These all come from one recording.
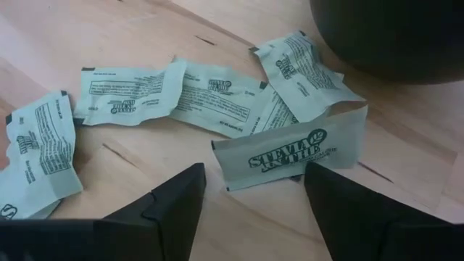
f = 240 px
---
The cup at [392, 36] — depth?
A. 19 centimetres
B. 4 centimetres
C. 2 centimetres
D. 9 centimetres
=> D
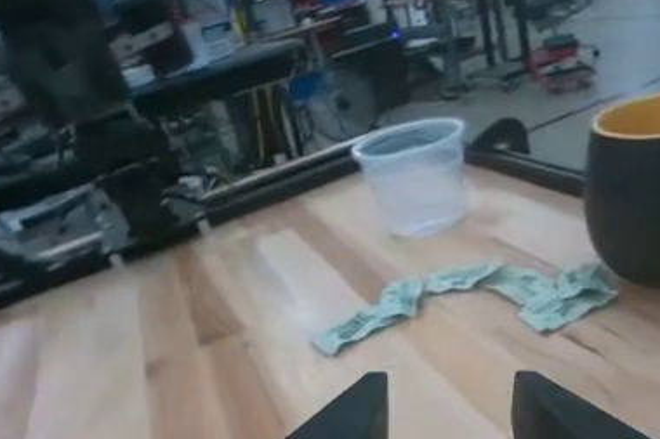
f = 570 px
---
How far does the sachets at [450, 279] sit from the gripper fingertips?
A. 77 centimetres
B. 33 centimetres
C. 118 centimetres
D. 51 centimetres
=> B
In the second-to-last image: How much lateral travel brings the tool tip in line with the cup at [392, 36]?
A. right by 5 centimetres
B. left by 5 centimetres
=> A
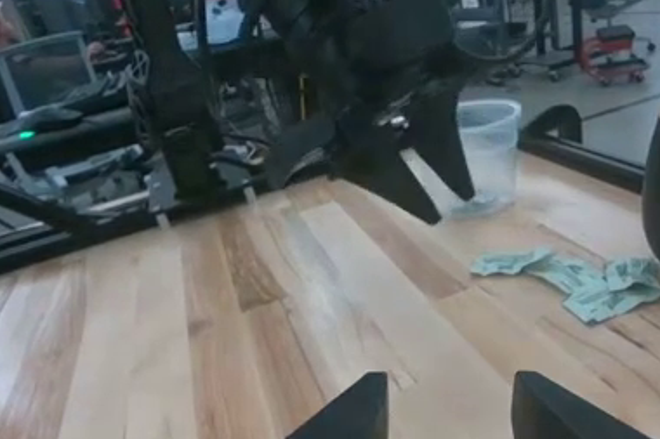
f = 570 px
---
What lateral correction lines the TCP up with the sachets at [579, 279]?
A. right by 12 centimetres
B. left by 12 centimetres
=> A
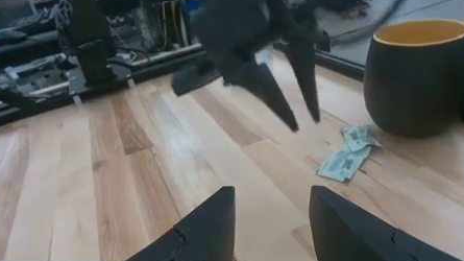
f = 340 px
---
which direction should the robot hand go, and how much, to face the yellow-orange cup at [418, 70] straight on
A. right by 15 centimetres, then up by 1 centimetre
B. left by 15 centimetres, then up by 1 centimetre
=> A
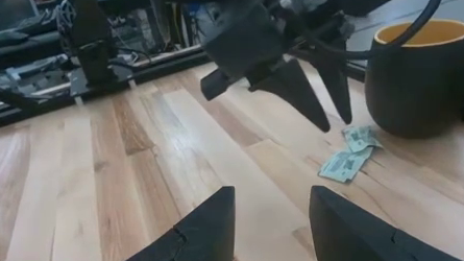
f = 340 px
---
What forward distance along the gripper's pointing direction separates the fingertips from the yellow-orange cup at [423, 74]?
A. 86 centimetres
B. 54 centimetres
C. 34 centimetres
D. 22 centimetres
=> D
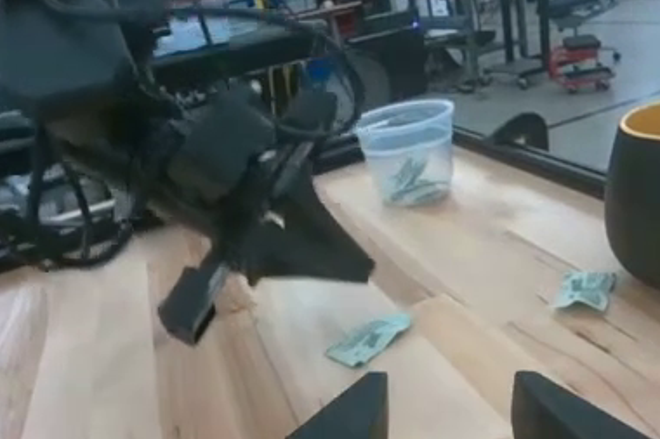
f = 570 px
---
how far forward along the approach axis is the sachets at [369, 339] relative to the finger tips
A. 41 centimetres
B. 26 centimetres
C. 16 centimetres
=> B
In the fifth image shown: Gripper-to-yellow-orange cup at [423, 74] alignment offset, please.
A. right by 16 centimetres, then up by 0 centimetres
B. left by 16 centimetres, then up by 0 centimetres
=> A
